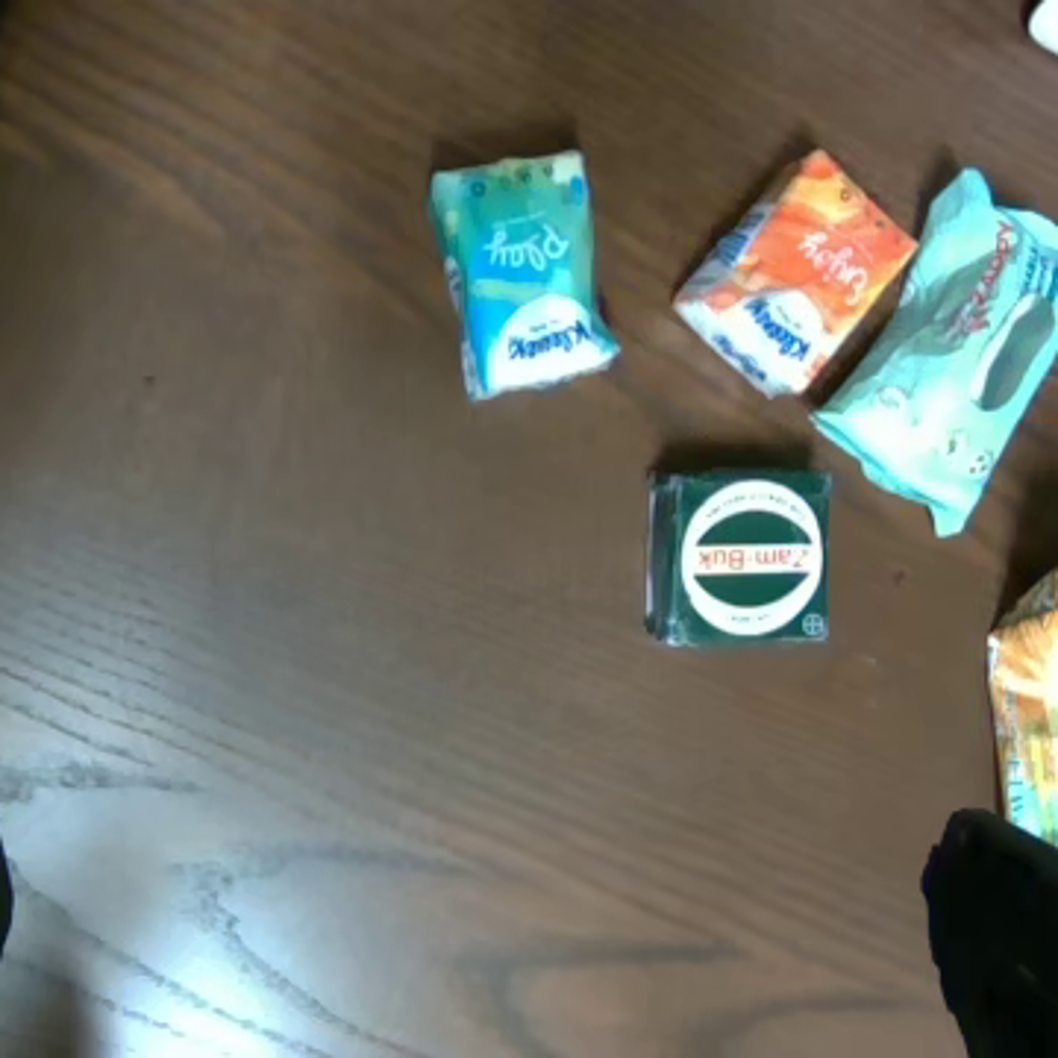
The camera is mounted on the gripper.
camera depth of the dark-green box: 340 mm
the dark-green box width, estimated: 66 mm
